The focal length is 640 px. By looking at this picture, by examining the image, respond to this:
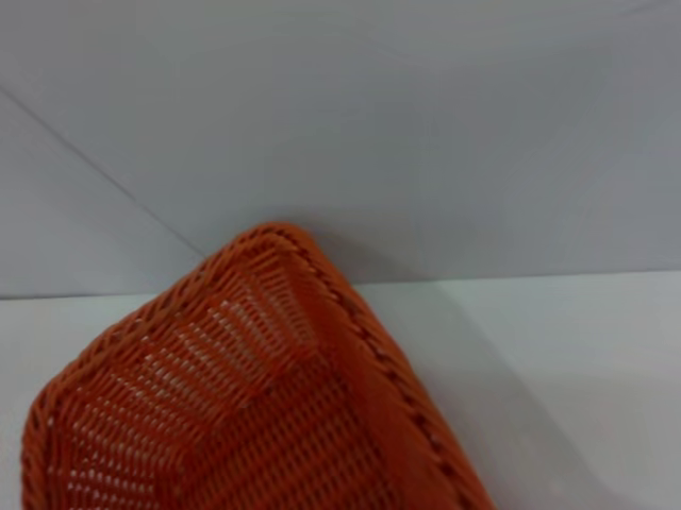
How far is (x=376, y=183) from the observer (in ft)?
1.174

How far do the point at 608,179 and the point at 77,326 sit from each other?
1.475 feet

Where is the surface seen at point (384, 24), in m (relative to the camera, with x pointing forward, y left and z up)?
(0.258, -0.015, 0.092)

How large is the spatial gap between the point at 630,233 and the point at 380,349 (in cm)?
16.1

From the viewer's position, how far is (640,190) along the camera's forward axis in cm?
33.3

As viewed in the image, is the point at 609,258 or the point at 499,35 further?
the point at 609,258

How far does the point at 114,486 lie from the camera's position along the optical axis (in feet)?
1.411

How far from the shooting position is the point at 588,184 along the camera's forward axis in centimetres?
33.3

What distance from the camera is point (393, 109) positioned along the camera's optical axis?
302 mm

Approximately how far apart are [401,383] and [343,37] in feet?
0.533

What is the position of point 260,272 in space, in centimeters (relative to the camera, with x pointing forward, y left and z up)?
(42.0, 5.7, -1.1)

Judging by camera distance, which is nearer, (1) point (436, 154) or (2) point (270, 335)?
(1) point (436, 154)

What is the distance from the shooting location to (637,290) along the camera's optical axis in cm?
39.9

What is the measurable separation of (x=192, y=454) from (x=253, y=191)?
20.7 cm

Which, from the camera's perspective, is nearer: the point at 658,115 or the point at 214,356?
the point at 658,115

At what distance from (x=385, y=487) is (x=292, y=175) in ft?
0.630

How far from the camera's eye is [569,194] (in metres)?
0.344

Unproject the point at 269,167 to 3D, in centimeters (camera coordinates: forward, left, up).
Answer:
(35.7, 4.3, 5.0)

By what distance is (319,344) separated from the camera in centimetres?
45.3

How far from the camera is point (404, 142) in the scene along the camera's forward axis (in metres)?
0.322

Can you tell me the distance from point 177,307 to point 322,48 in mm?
219
